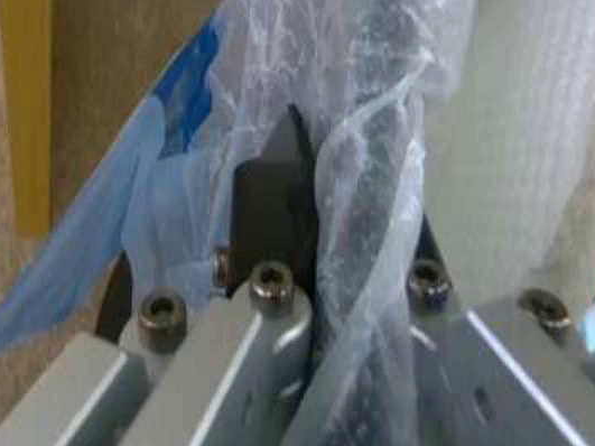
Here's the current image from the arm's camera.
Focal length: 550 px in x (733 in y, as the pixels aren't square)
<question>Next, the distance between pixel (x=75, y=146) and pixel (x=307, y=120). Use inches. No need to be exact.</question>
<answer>About 15 in</answer>
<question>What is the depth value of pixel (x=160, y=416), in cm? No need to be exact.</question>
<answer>About 8 cm</answer>
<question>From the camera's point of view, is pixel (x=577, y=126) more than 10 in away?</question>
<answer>No</answer>
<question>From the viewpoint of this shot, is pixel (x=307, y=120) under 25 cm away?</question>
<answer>Yes</answer>
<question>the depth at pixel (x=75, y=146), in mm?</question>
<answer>About 463 mm</answer>
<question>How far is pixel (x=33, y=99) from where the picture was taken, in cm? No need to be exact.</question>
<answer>About 36 cm</answer>
